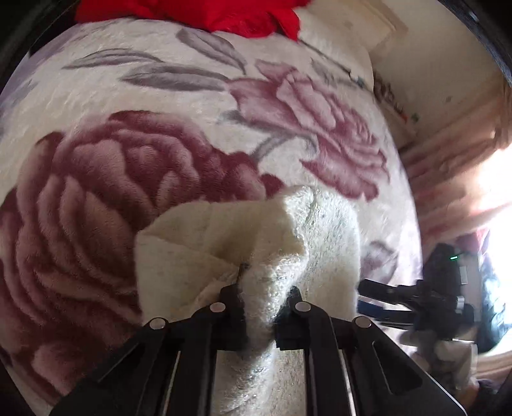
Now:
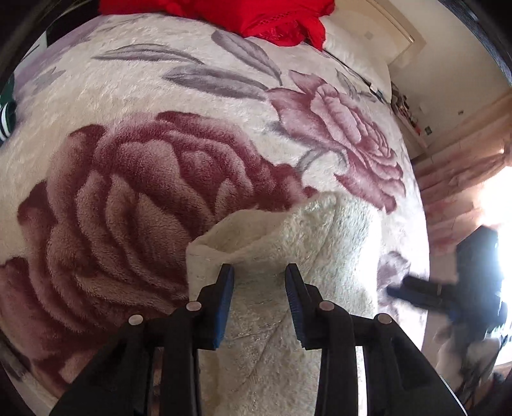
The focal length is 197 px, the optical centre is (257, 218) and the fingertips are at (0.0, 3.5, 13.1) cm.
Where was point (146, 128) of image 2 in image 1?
[98, 130]
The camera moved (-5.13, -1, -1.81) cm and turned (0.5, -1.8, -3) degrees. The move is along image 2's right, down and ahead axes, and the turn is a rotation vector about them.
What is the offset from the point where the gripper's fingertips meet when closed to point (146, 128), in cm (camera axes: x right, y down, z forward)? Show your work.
In image 1: (98, 130)
Lens distortion: too large to triangulate
Depth by eye ≈ 18.8 cm
Right of the camera ≈ -13.1 cm
Down from the camera ≈ -10.6 cm
Offset = (right, down, depth) - fingertips = (-13.1, -10.6, 18.8) - (0.0, 3.5, 13.1) = (-13.1, -14.1, 5.7) cm
Between the fingers? no
